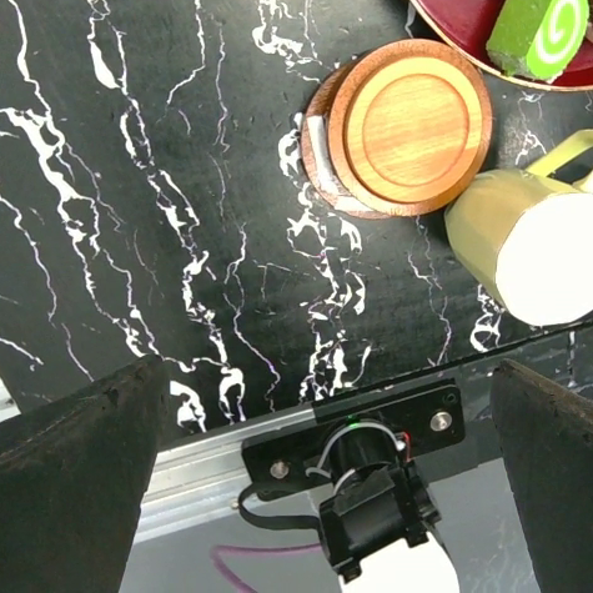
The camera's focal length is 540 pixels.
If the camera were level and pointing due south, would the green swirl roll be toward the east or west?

west

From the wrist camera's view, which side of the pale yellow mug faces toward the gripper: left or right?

left

